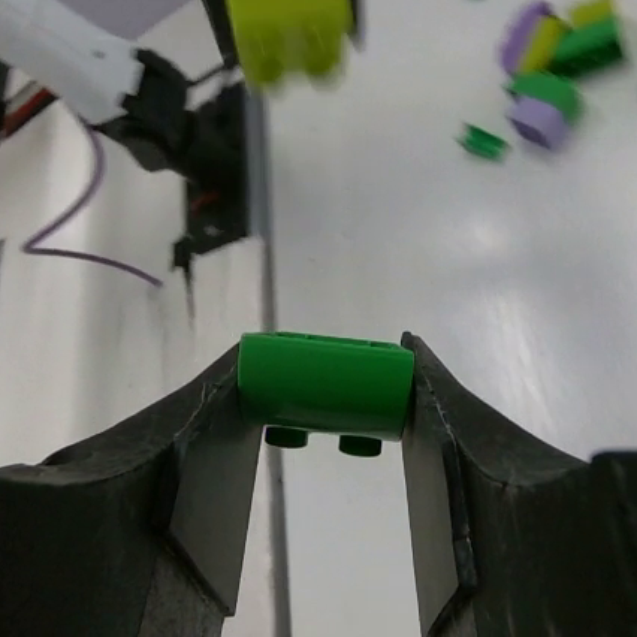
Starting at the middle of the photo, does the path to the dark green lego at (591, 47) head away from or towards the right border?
towards
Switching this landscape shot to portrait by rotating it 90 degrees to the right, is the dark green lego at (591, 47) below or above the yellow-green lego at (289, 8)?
below
